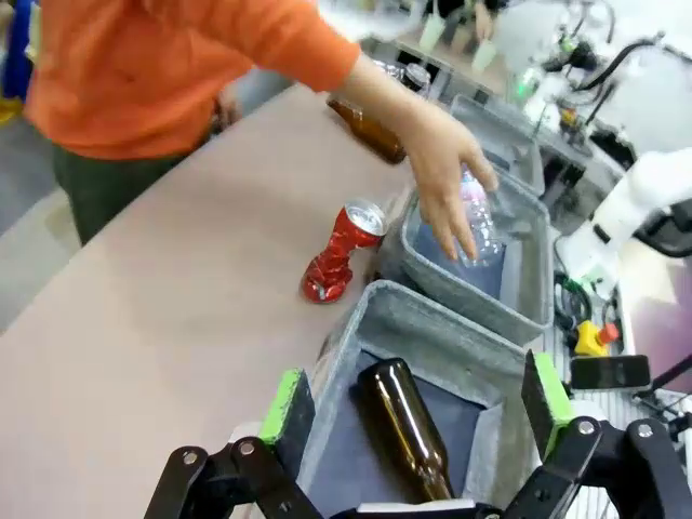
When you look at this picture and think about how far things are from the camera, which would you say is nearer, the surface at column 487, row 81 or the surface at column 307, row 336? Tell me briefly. I'd say the surface at column 307, row 336.
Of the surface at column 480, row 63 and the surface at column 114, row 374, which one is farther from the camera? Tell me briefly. The surface at column 480, row 63 is further away.
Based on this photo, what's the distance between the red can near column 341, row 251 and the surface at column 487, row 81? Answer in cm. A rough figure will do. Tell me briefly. The distance is about 164cm.
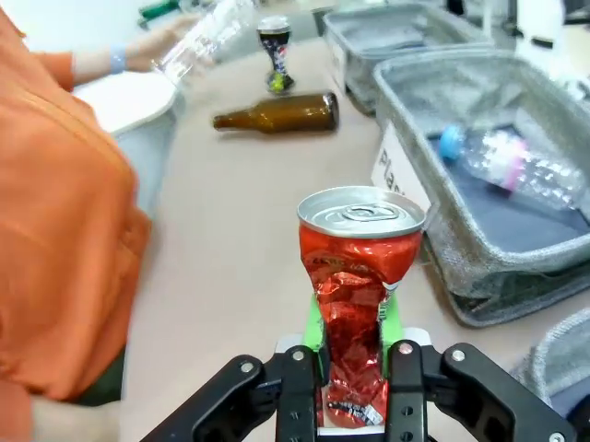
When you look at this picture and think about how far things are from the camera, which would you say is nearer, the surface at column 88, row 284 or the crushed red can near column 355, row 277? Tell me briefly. I'd say the crushed red can near column 355, row 277.
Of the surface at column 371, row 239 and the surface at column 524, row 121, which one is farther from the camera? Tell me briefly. The surface at column 524, row 121 is further away.
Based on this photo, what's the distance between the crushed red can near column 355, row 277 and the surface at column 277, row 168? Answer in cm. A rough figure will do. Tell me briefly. The distance is about 33cm.
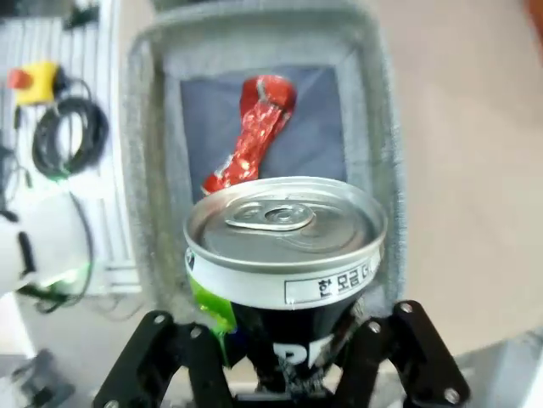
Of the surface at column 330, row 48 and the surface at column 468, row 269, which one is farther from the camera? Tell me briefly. The surface at column 468, row 269 is further away.
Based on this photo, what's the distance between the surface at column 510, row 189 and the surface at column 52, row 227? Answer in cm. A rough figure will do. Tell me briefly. The distance is about 64cm.
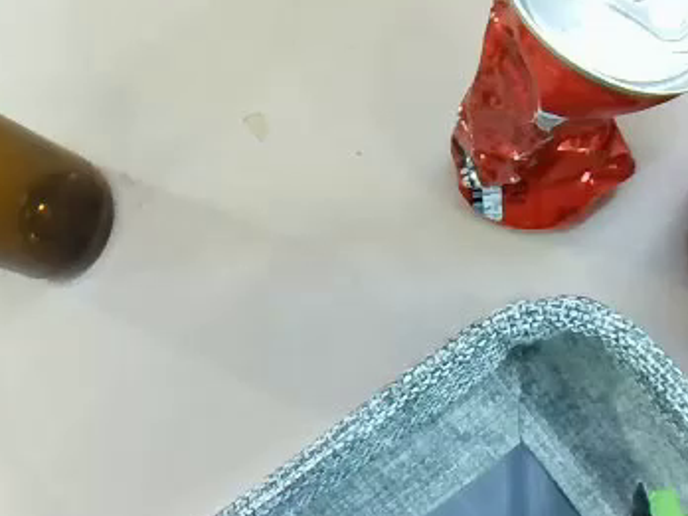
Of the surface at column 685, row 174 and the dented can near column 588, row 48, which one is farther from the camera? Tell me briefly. The surface at column 685, row 174 is further away.
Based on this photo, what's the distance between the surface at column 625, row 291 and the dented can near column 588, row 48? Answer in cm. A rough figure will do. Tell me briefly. The distance is about 13cm.
